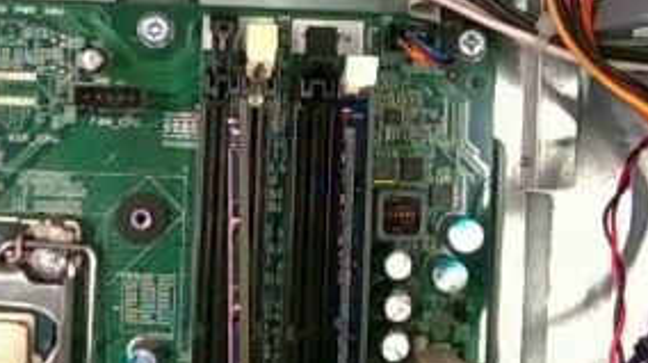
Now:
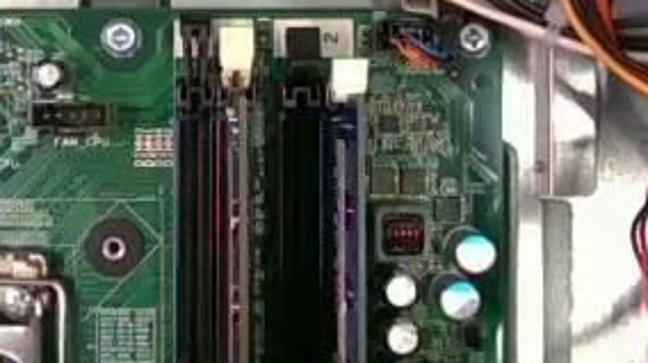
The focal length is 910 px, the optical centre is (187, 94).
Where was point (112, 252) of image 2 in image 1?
[139, 222]
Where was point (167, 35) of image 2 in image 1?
[197, 29]
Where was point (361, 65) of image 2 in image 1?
[372, 62]
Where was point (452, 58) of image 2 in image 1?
[452, 60]
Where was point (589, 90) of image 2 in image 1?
[572, 94]
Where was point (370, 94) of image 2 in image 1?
[378, 89]
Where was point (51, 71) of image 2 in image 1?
[93, 57]
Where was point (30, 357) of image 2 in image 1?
[62, 313]
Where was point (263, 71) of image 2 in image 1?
[282, 65]
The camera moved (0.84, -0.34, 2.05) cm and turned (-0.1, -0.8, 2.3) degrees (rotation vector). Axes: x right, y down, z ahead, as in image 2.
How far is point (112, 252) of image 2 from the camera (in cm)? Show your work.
In image 1: (139, 222)
Lens distortion: small
With the camera's turn undone = (139, 222) rotated by (0.1, 0.8, -2.3) degrees = (157, 222)
Shift in x = 157 - 112 = 45 px
Pixels from centre = 157 - 187 = -30 px
Depth = (focal length * move right - pixels from centre * move ahead) / shift = (910 * 0.84 - (-30) * 2.05) / 45 = (764.4 - (-61.5)) / 45 = 825.9 / 45 = 18.4 cm
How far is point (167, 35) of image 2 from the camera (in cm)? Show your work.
In image 1: (197, 29)
Lens distortion: small
With the camera's turn undone = (197, 29) rotated by (0.1, 0.8, -2.3) degrees = (207, 27)
Shift in x = 207 - 167 = 40 px
Pixels from centre = 207 - 187 = 20 px
Depth = (focal length * move right - pixels from centre * move ahead) / shift = (910 * 0.84 - 20 * 2.05) / 40 = (764.4 - 41) / 40 = 723.4 / 40 = 18.1 cm
